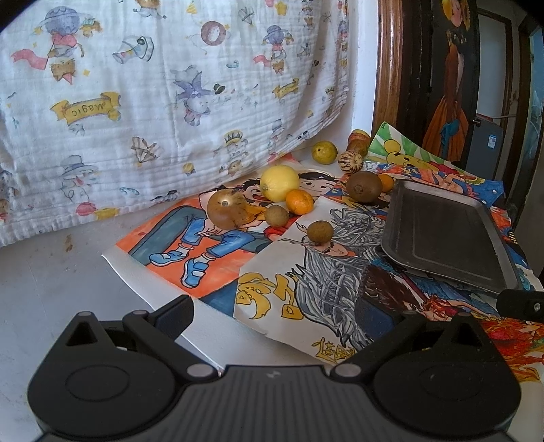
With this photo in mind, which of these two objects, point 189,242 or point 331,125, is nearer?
point 189,242

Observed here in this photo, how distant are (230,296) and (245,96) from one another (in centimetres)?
27.1

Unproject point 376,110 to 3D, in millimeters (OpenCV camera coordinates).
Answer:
(317, -389, 671)

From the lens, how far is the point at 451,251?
279 millimetres

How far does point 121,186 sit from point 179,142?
0.083 m

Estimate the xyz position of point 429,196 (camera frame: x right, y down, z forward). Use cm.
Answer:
(30.7, -7.8, 42.8)

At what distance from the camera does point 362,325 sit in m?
0.121

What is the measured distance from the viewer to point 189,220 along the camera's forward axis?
1.028 feet

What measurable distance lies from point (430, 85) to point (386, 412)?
1.155 metres

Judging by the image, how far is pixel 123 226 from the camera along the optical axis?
10.88 inches

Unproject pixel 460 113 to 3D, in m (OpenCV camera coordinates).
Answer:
(0.997, -0.655, 0.961)

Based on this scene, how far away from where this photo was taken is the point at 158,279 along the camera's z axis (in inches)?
8.87

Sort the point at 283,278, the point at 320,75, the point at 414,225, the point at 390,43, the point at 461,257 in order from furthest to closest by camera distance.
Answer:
1. the point at 390,43
2. the point at 320,75
3. the point at 414,225
4. the point at 461,257
5. the point at 283,278

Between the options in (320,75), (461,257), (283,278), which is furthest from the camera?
(320,75)

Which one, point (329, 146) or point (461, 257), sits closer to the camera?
point (461, 257)

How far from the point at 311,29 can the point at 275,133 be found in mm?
230

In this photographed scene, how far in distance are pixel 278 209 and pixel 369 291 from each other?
0.150 m

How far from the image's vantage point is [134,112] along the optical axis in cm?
21.0

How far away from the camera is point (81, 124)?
0.556 ft

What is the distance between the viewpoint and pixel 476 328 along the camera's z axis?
6.8 cm

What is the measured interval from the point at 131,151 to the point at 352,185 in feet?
1.007

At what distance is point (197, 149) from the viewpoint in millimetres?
282

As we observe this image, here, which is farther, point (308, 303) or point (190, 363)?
point (308, 303)
